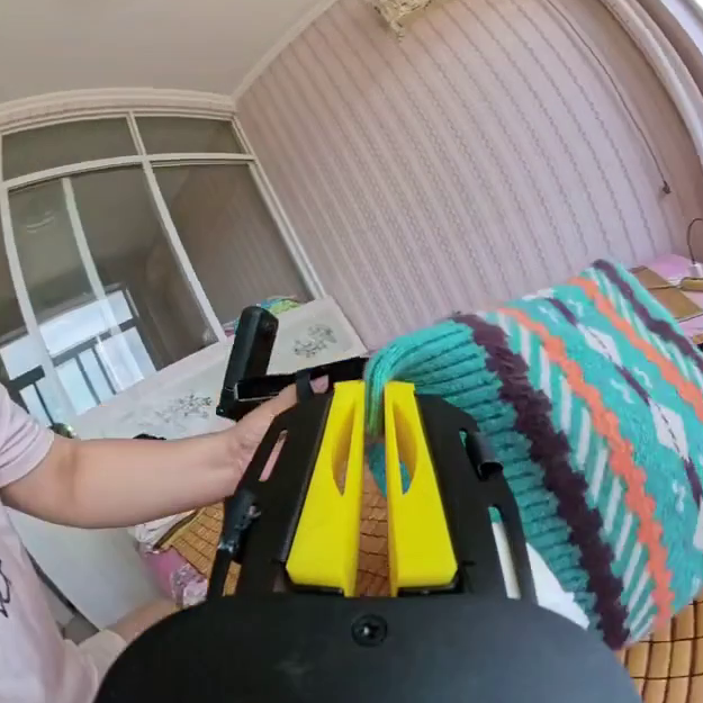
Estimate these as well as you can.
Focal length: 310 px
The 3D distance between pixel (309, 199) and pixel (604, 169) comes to 1.87m.
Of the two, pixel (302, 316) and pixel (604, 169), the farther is pixel (302, 316).
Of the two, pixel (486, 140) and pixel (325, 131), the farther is pixel (325, 131).
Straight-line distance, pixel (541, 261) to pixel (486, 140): 0.73m.
